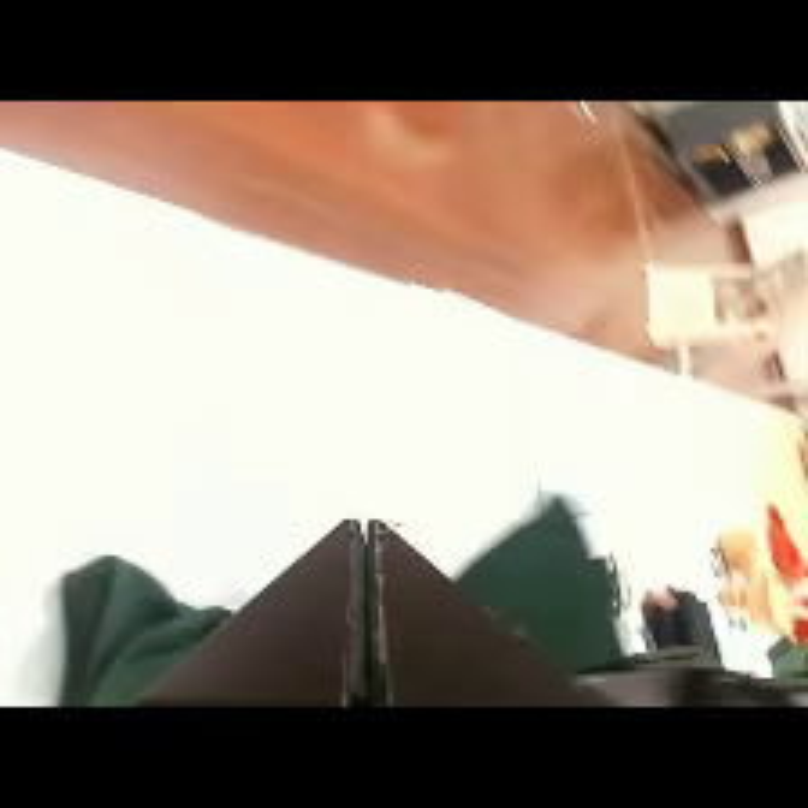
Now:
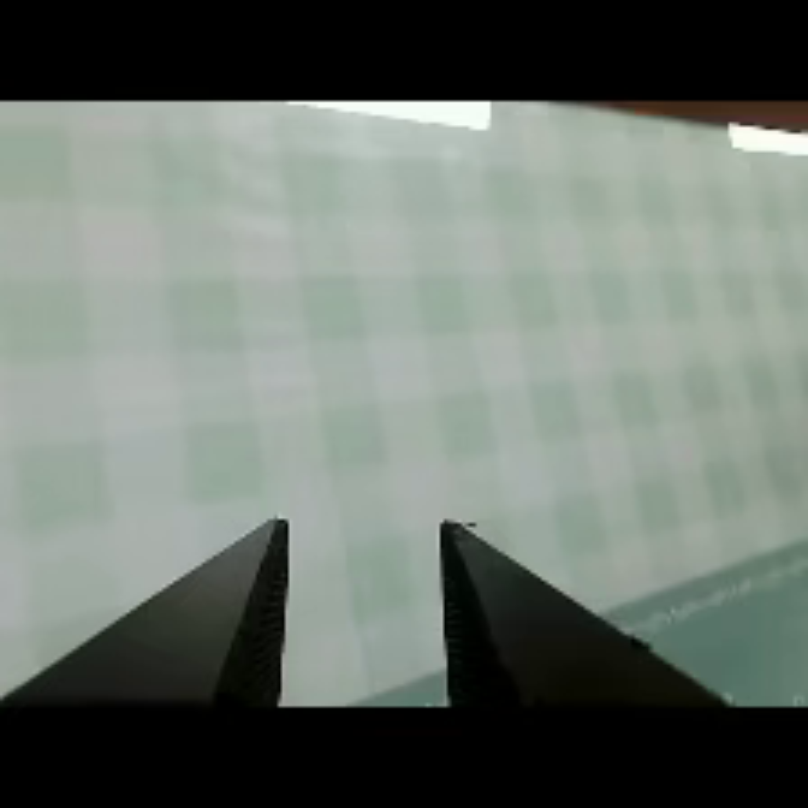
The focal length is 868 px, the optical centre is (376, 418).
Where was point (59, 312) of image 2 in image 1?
out of view
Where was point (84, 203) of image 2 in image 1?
out of view
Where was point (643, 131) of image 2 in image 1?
[313, 284]
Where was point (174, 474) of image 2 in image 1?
out of view
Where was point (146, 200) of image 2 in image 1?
out of view
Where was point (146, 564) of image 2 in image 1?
out of view
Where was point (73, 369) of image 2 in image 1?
out of view
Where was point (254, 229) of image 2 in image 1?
out of view
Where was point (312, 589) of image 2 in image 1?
out of view
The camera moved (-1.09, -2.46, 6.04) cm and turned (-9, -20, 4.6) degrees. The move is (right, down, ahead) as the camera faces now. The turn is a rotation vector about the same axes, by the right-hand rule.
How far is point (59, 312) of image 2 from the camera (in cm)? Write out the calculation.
Match in image 1: out of view, so can't triangulate
Depth ≈ 39.3 cm
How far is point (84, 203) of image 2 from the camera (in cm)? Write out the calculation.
Match in image 1: out of view, so can't triangulate
Depth ≈ 40.9 cm
